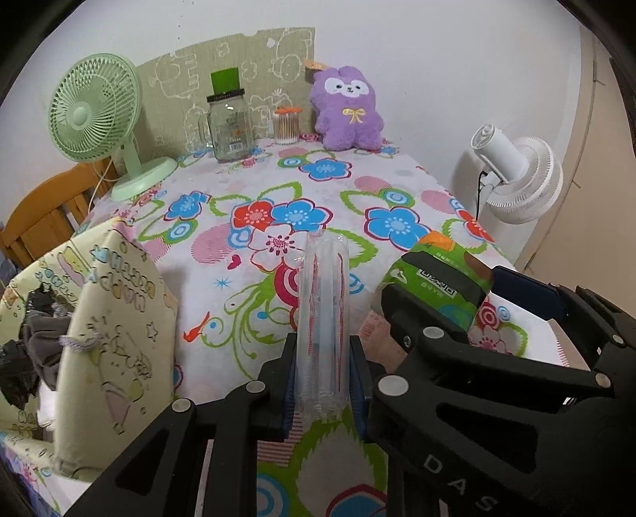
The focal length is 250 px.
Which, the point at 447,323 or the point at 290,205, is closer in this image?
the point at 447,323

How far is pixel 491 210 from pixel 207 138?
0.782 m

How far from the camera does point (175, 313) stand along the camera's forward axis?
0.177 m

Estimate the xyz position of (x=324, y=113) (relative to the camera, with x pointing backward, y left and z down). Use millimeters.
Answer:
(-397, -7, -319)

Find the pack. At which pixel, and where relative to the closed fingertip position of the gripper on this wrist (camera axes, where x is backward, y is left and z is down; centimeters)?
(437,275), offset (1.1, -6.3, -3.6)

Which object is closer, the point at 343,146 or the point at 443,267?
the point at 443,267

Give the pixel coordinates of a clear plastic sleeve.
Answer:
[324, 318]

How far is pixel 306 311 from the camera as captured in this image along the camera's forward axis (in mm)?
112

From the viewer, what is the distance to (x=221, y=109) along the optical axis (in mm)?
332

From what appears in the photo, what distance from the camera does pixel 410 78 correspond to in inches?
16.74

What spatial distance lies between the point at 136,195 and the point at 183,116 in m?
0.230

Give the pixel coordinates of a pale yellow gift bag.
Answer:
[99, 330]

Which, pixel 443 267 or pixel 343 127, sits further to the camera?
pixel 343 127

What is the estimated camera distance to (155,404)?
10.0 centimetres

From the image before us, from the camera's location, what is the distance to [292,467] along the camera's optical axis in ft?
0.365

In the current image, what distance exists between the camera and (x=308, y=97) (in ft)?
1.483

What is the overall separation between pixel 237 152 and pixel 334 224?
0.280 m

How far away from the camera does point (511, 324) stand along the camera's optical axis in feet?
0.551

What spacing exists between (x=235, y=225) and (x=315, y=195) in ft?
0.354

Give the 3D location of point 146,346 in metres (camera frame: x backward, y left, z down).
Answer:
(-0.116, 0.105, 0.042)
